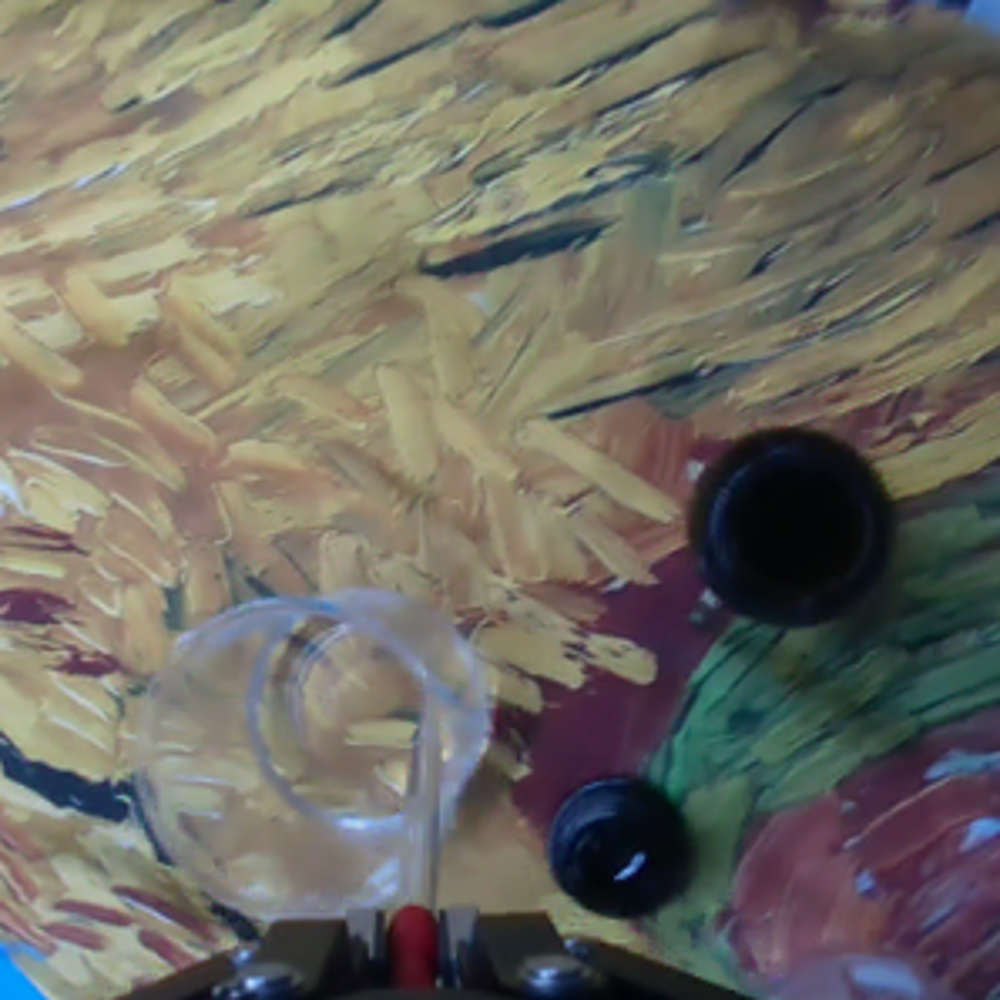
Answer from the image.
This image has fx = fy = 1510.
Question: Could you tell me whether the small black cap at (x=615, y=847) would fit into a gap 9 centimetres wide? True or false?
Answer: true

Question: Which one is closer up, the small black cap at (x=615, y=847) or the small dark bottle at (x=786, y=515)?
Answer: the small dark bottle

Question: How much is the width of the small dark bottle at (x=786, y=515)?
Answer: It measures about 5.1 centimetres.

